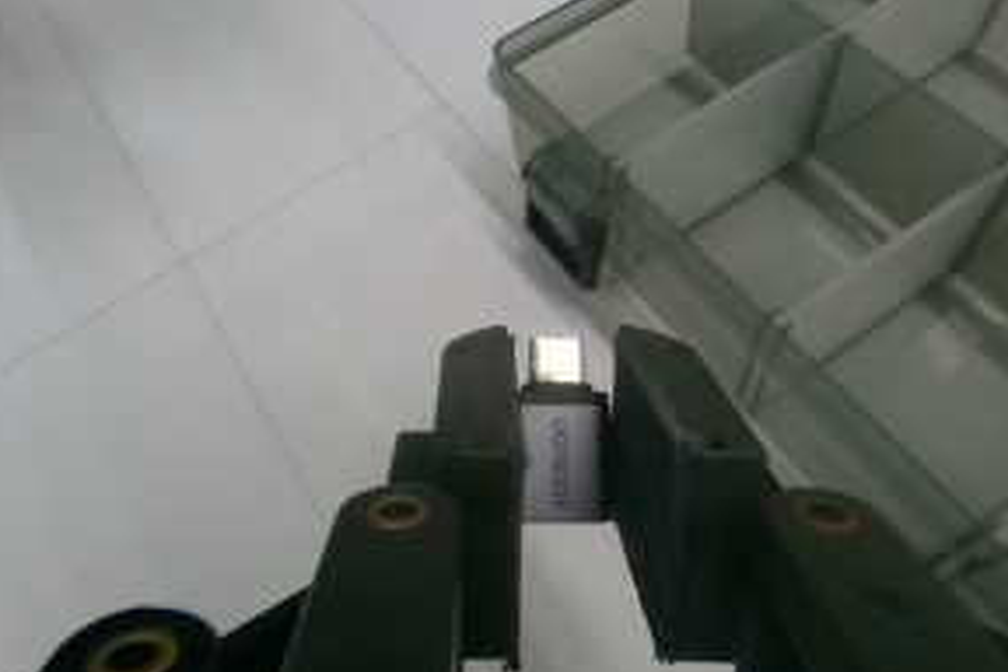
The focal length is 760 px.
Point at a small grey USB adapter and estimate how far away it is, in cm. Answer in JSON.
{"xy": [561, 407], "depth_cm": 9.6}
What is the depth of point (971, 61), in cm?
21.1
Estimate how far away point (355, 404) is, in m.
0.193
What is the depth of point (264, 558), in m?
0.178
